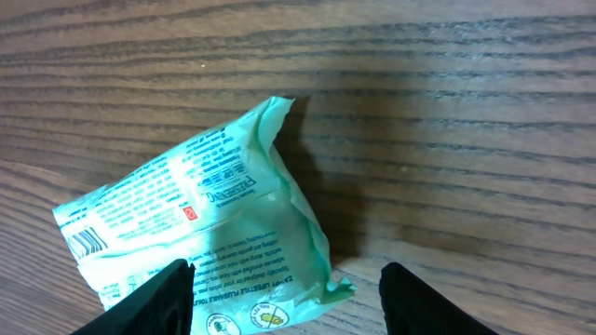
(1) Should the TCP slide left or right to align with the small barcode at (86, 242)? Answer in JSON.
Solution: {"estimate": "left"}
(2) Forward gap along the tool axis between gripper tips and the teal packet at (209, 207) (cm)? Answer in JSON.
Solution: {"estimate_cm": 1.3}
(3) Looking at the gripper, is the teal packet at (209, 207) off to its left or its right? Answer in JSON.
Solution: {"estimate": "left"}
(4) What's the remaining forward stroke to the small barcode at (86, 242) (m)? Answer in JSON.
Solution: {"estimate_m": 0.023}
